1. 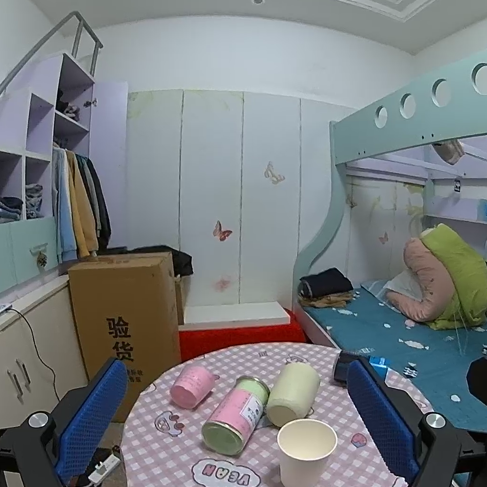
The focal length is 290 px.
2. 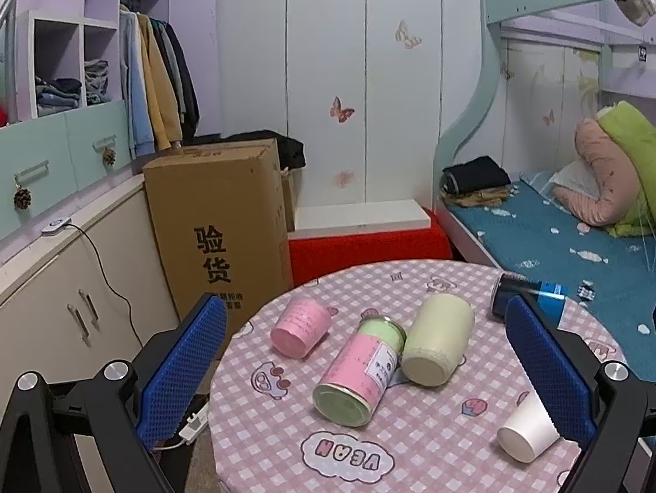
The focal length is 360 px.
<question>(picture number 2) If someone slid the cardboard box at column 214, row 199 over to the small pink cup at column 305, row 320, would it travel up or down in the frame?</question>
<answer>down</answer>
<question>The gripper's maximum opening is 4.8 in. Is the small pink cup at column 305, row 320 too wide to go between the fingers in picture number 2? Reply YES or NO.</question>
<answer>NO</answer>
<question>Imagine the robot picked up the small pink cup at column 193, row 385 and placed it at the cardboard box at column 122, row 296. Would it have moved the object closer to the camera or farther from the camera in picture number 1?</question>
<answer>farther</answer>
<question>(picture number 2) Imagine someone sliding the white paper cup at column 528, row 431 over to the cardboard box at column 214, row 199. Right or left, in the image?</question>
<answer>left</answer>
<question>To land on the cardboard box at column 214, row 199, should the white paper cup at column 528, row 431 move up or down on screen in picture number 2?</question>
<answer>up</answer>
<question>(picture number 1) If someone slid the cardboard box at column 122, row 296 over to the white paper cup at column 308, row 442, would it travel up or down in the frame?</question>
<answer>down</answer>
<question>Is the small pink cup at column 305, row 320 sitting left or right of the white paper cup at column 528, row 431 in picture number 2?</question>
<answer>left</answer>
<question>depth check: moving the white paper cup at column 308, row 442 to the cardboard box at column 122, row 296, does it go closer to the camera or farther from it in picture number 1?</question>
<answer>farther</answer>
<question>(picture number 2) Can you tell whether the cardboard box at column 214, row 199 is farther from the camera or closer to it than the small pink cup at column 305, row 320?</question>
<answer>farther</answer>
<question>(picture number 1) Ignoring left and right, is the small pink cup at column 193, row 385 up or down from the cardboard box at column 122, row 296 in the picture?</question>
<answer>down</answer>
